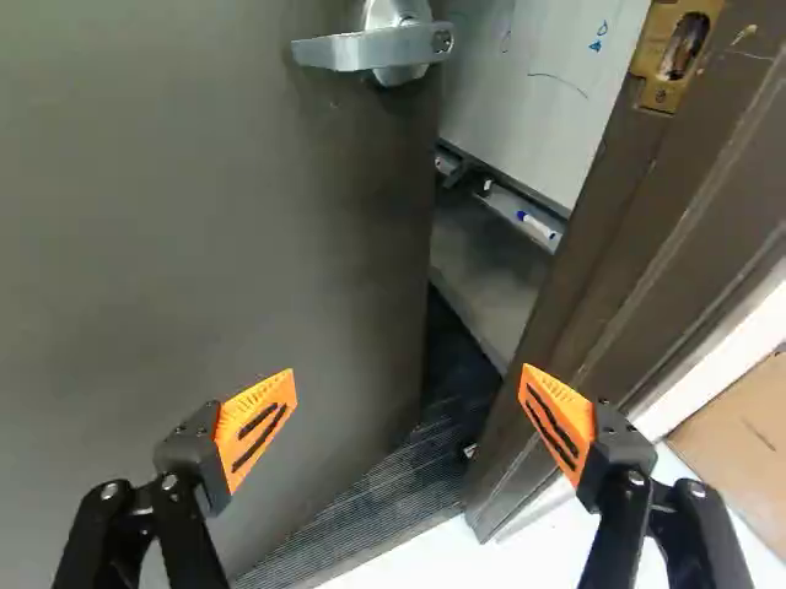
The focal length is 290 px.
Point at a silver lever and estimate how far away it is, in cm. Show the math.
Position in the image: (397, 43)
Opposite edges: (291, 43), (453, 43)
Span in the image = 453 - 291 = 162 px
Physical span ≈ 14.1 cm
Depth = focal length · physical span / span in the image = 290 · 14.1 / 162 = 25.2 cm
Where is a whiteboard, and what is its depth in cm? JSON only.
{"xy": [536, 70], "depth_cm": 59.8}
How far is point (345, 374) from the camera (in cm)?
56.5
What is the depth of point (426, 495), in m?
0.88
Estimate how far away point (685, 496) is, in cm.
9.6
